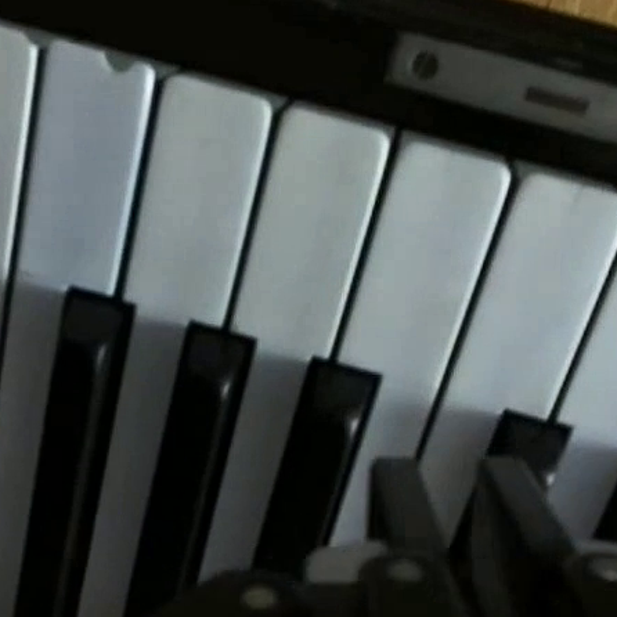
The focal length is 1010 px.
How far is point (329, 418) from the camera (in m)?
0.212
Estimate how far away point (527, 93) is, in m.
0.206
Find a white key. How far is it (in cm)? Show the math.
Position in the image: (450, 184)
Opposite edges: (344, 329), (447, 361)
Size in pixels = √((447 - 344)² + (361 - 329)²) = 108 px
True size ≈ 2.2 cm
Depth = focal length · true size / size in pixels = 1010 · 2.2 / 108 = 20.6 cm
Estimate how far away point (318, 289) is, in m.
0.208
